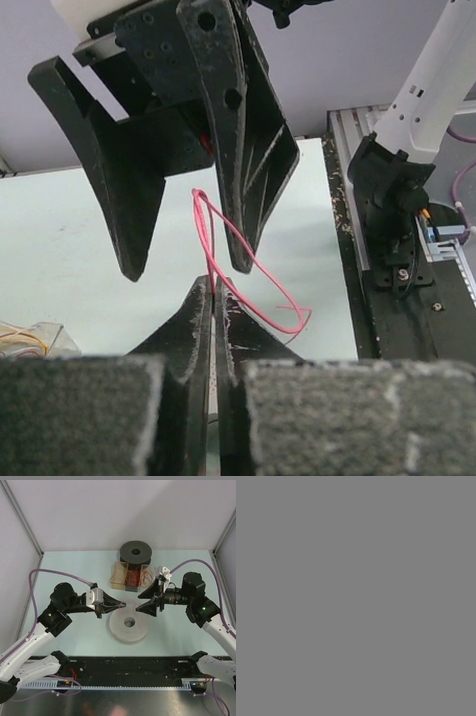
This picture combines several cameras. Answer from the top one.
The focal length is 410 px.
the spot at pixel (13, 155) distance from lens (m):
0.89
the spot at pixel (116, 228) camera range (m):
0.22
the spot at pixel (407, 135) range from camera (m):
0.45
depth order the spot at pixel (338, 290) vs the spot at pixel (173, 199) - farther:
spot at pixel (173, 199)
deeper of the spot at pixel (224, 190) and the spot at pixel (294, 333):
spot at pixel (294, 333)
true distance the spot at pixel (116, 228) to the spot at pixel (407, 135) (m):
0.35
